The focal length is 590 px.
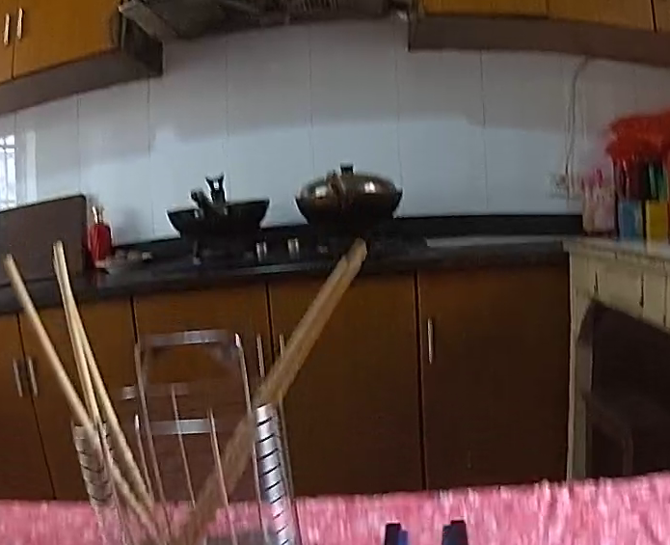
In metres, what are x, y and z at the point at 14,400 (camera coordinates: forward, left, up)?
(1.584, 0.983, -0.331)

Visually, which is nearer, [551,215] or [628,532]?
[628,532]

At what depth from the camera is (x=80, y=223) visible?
6.715 ft

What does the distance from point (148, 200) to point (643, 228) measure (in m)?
1.724

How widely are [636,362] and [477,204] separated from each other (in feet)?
2.777

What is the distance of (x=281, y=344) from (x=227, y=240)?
16.41 inches

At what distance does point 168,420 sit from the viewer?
380 millimetres

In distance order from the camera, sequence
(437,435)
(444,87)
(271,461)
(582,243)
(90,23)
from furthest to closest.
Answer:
(444,87)
(90,23)
(437,435)
(582,243)
(271,461)

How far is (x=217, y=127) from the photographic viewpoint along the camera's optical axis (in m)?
2.065

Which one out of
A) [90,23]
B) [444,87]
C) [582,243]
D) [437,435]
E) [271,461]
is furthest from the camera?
[444,87]

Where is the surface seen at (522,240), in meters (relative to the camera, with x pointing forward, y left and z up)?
(1.811, -0.586, 0.112)

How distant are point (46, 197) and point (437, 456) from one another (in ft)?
5.673

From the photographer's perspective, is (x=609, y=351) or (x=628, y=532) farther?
(x=609, y=351)

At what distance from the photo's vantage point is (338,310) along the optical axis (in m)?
1.516

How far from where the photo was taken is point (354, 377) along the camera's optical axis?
1.529m

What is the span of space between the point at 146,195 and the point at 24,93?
0.628 m

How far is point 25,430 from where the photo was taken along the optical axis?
159.2 centimetres

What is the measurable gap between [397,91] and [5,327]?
1.480 m

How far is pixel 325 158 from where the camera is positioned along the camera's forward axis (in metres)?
2.054

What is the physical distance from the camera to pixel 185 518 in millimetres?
364

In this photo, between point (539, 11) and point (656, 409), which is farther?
point (539, 11)

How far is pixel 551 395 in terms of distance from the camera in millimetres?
1509

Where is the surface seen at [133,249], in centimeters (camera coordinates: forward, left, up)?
(208.5, 73.4, 10.7)
